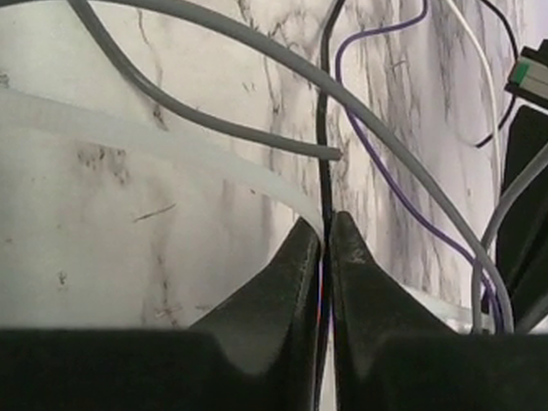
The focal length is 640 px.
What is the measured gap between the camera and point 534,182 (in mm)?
197

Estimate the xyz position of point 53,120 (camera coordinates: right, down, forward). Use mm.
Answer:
(-41, -16, 123)

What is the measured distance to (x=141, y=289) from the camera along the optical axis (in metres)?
0.143

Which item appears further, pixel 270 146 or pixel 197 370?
pixel 270 146

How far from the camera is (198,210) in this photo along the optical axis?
0.159 meters

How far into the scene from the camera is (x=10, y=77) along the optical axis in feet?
0.379

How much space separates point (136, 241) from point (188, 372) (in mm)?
110

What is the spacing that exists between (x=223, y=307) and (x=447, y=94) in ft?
0.878

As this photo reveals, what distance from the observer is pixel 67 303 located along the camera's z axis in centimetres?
12.7

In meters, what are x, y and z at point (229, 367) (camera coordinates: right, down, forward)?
(-0.003, 0.010, 0.041)

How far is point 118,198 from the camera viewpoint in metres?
0.137

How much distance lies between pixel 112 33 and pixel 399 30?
17.0 cm

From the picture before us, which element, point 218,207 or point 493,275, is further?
point 493,275

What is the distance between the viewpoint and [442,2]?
0.330m

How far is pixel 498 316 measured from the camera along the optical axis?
20.1cm

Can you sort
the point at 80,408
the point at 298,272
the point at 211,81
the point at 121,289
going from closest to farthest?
the point at 80,408
the point at 298,272
the point at 121,289
the point at 211,81

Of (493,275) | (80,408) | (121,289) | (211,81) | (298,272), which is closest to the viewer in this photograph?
(80,408)

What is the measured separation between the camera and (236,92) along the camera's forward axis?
17.2 cm

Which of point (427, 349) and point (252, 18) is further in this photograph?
point (252, 18)

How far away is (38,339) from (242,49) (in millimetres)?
147

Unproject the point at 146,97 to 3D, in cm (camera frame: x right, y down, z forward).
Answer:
(-2.8, -2.4, 14.3)

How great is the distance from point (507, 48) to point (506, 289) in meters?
0.320
